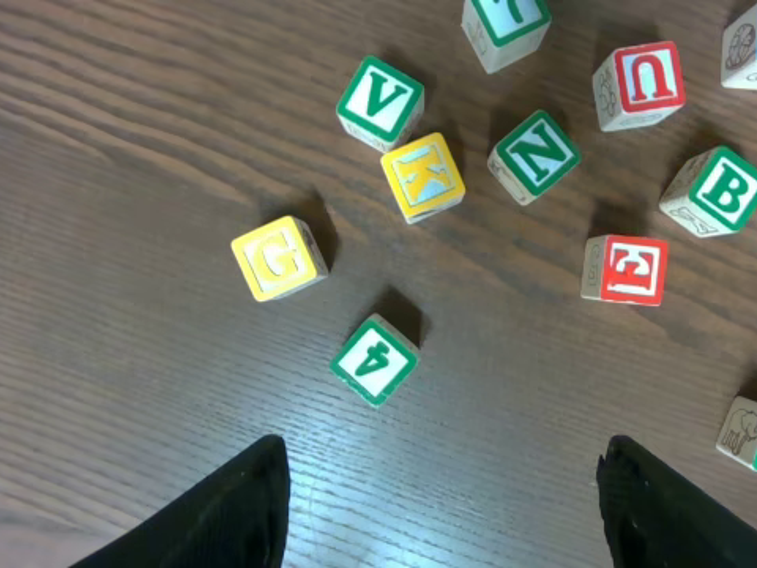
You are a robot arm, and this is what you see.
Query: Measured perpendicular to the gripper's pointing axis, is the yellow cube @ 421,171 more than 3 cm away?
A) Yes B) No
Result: B
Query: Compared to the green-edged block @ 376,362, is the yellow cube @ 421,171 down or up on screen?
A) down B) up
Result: B
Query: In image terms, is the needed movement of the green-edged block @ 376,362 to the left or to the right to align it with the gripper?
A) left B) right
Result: B
